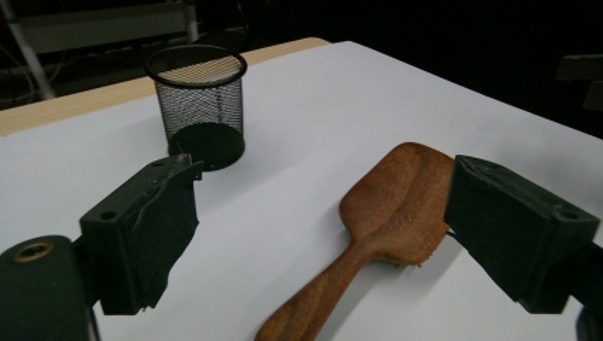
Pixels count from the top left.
Check if the spot at 289,290 is closer to camera than the spot at 377,168. True or false?
Answer:
True.
How far away from the viewer does the spot at 578,172 sit? No need to be exact.
Answer:
About 38 centimeters.
Given the spot at 303,201 and the spot at 418,101, return the one closer to the camera.
Answer:
The spot at 303,201.
the depth at the spot at 511,260? No need to be exact.
Answer:
About 8 centimeters.
Between the spot at 578,172 and the spot at 73,46, what's the distance? No need to be exact.
Answer:
About 182 centimeters.
